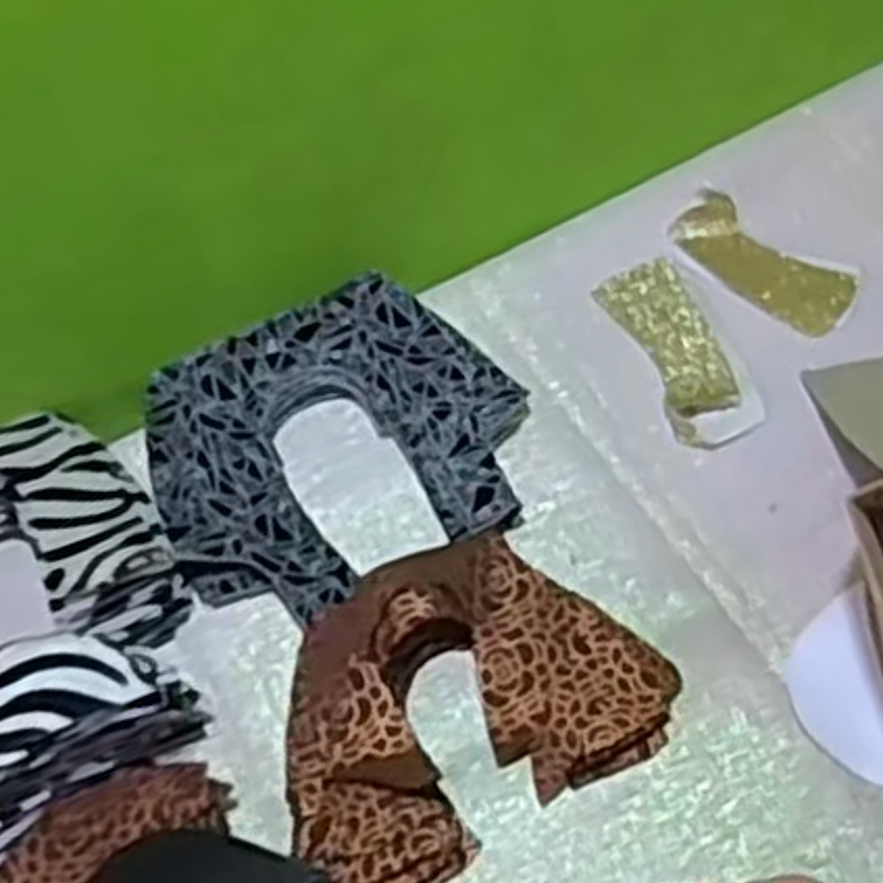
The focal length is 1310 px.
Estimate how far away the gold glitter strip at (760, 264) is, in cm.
80.9
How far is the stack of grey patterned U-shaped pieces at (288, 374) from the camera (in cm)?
72.1
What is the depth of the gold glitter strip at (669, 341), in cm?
78.0
